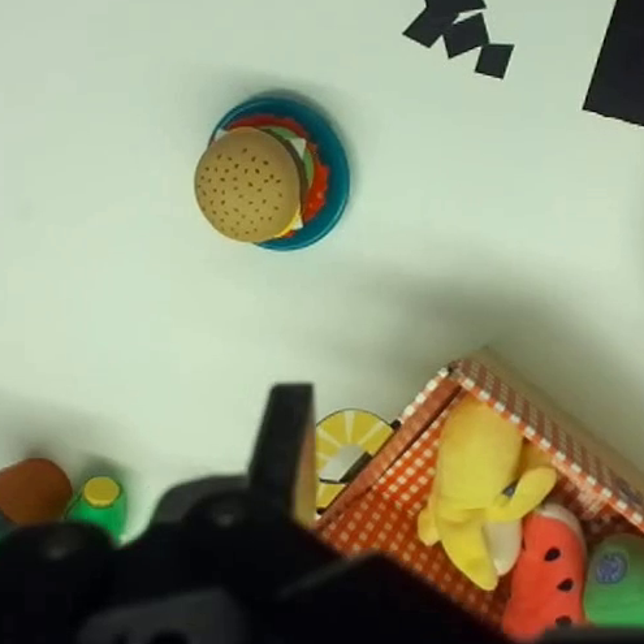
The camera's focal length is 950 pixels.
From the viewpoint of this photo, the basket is 0.525 m away.
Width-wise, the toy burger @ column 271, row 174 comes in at 0.096 m.
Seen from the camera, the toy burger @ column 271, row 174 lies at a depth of 0.568 m.
